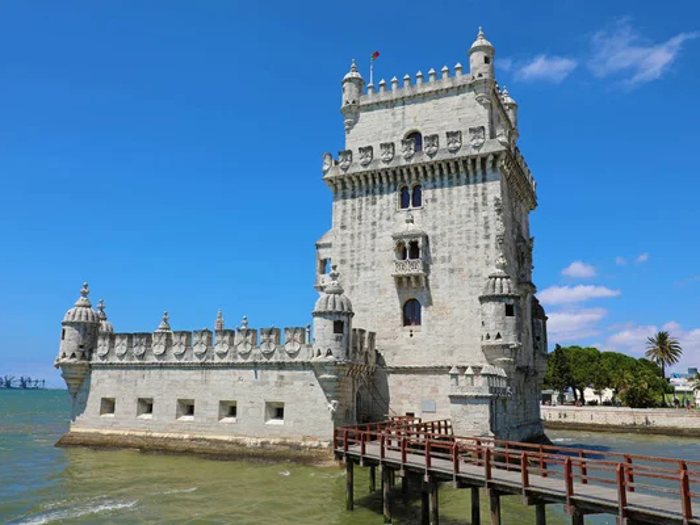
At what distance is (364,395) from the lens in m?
32.6

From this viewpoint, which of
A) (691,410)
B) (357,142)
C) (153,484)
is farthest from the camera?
(691,410)

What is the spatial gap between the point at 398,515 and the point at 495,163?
19.0 m

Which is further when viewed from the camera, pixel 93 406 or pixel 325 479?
pixel 93 406

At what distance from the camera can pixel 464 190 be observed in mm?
33383

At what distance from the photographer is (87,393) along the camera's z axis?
35415mm

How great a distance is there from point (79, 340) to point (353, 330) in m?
16.6

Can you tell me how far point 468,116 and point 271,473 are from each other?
2153 cm

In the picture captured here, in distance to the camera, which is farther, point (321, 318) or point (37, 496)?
point (321, 318)

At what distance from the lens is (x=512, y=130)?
41.1 meters

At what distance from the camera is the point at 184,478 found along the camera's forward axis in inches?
1069

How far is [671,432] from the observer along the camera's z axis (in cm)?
5772

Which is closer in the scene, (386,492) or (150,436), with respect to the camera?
(386,492)

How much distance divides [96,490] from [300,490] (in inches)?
335

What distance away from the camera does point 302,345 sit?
3044 centimetres

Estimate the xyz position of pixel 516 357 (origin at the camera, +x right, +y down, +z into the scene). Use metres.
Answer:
(8.51, 4.86, 31.51)

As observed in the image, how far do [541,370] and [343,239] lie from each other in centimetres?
1546

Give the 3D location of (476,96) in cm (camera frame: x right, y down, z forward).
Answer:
(702, -925, 3431)

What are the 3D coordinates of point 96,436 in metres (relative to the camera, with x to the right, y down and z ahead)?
(-14.29, 9.81, 34.31)

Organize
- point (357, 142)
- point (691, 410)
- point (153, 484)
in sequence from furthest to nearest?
point (691, 410) → point (357, 142) → point (153, 484)

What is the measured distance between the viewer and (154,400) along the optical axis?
33787 millimetres

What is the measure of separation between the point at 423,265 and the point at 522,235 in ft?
31.4

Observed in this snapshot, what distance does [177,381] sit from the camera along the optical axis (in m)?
33.4
